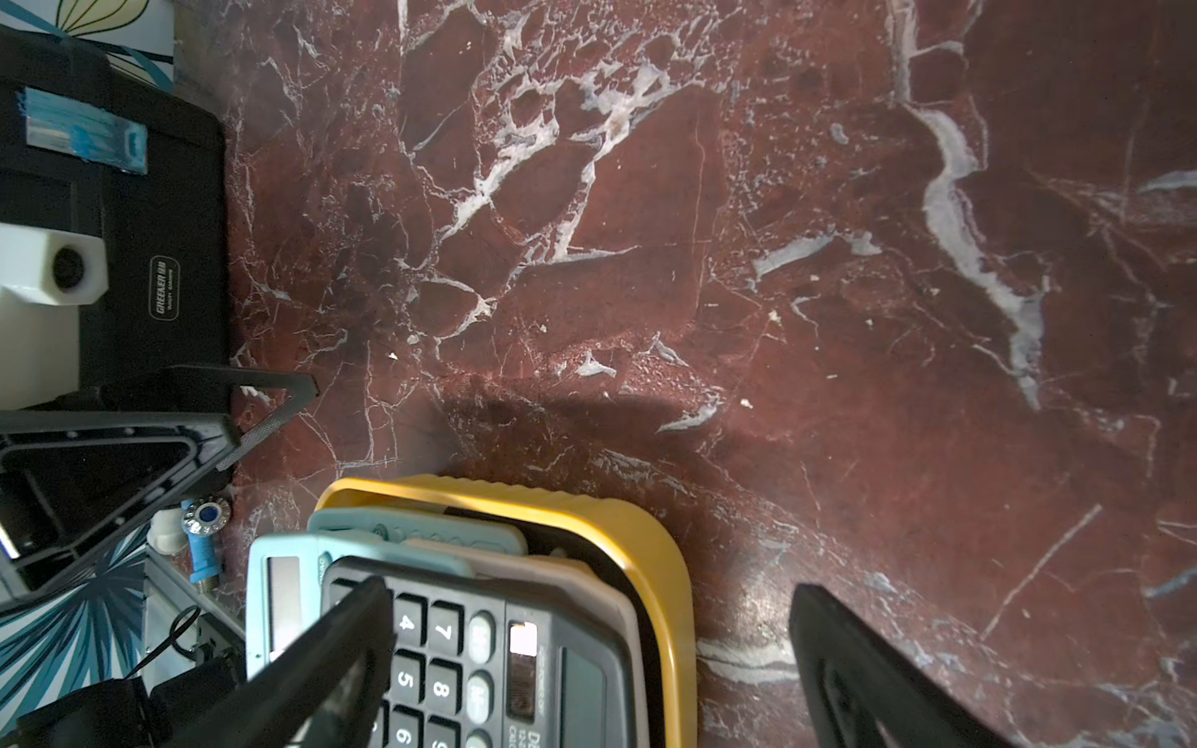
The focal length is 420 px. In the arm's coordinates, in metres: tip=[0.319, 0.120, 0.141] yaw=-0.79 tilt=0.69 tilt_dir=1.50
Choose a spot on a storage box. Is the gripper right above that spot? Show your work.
Storage box: pixel (648, 551)
Where the gripper would land: (715, 486)
Error right in the picture ~ -0.018 m
Error up in the picture ~ -0.018 m
Picture right, in the arm's axes = (cos(yaw), sin(yaw)) = (cos(-0.79), sin(-0.79)) = (0.704, -0.710)
Picture up, in the arm's axes = (-sin(yaw), cos(yaw)) = (0.710, 0.704)
Move = error right * picture right + error up * picture up = -0.018 * (0.704, -0.710) + (-0.018) * (0.710, 0.704) = (-0.025, 0.000) m
Goal = tip + move = (0.319, 0.120) + (-0.025, 0.000) = (0.294, 0.120) m
Length of the move = sqrt((-0.025)**2 + 0.000**2) = 0.025 m
Lined up (within 0.02 m)? 0.025 >= 0.02, so no
